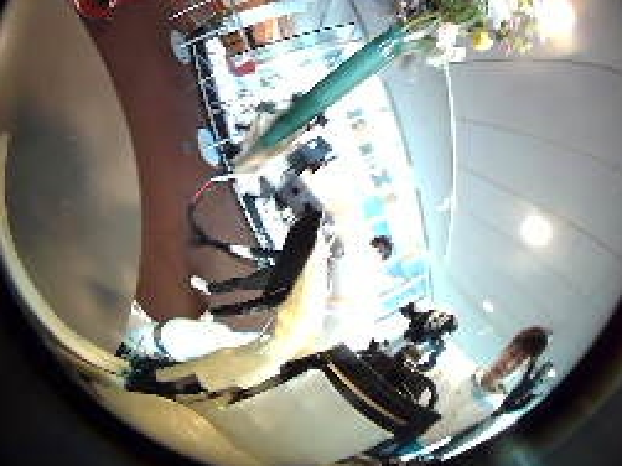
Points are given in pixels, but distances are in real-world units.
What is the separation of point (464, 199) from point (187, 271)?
3037 millimetres

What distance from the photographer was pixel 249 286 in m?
1.559

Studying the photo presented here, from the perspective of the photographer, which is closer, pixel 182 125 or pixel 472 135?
pixel 472 135

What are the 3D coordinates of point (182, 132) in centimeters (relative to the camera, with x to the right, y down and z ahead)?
(-161.0, -102.9, 178.6)

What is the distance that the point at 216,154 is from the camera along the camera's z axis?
8.484ft

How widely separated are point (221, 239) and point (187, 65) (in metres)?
2.705

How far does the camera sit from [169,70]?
4.620 feet

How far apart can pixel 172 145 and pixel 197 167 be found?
0.479 meters

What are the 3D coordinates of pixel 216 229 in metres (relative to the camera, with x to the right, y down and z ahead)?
(-1.159, 0.030, 2.313)

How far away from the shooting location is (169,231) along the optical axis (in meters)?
1.500

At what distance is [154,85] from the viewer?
122.1 centimetres

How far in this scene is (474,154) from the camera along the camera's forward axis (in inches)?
56.04

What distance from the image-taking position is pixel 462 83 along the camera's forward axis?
39.94 inches

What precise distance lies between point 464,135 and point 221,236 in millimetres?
3055

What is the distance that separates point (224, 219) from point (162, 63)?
7.331 feet

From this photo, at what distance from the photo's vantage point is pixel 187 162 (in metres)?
1.876

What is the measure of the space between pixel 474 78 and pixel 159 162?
303.5 centimetres

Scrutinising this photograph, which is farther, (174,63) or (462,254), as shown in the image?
(462,254)

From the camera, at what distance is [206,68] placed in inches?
80.44

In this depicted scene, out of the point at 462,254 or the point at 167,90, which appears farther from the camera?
the point at 462,254

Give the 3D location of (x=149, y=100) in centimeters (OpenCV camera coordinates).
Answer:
(-170.2, -108.1, 119.8)
